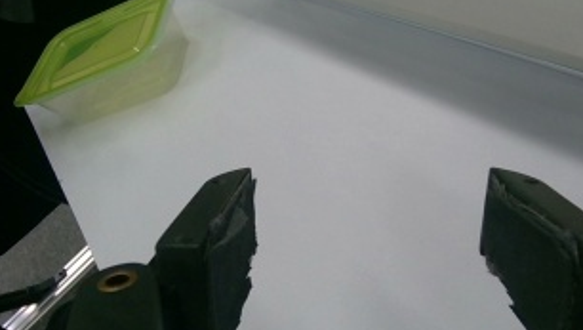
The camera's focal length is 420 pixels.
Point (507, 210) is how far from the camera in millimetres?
85
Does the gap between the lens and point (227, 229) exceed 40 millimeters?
Yes.
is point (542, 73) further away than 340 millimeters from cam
No.
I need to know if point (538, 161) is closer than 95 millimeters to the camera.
No.
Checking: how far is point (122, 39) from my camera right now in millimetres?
397
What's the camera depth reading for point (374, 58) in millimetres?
297
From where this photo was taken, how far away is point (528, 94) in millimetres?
221
